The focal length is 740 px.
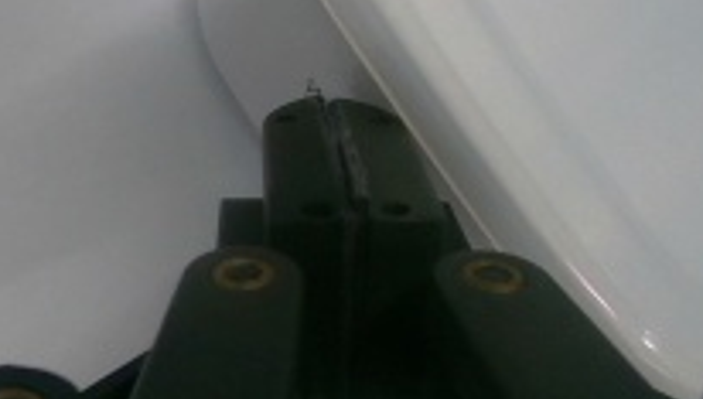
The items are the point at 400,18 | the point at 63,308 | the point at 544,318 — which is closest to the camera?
the point at 544,318

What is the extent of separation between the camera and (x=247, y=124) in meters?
0.144

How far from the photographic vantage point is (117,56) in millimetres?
135

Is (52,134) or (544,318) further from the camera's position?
(52,134)

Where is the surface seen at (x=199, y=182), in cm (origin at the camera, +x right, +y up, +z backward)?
(-2.9, 0.3, -13.8)

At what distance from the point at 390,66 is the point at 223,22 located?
0.164ft

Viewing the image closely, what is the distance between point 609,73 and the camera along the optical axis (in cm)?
11.6

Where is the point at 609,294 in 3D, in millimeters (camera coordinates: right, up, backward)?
(34, -13, -102)

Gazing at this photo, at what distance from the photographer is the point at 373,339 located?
8.6cm

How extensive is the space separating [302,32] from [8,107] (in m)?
0.057

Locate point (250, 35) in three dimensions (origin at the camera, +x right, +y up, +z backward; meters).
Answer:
(-0.017, 0.028, -0.123)

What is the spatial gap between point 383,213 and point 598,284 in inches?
1.33

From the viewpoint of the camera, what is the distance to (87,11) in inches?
5.28

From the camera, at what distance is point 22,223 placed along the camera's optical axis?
4.83 inches

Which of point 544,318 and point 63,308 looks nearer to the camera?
point 544,318

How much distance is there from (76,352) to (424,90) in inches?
2.91

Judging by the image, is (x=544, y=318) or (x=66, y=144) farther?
(x=66, y=144)

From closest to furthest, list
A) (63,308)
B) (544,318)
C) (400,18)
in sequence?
(544,318), (400,18), (63,308)

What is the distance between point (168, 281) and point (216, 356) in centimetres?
7.0

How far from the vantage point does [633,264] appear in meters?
0.107

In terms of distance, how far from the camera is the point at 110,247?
0.128 meters

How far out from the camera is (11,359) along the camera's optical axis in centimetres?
11.8
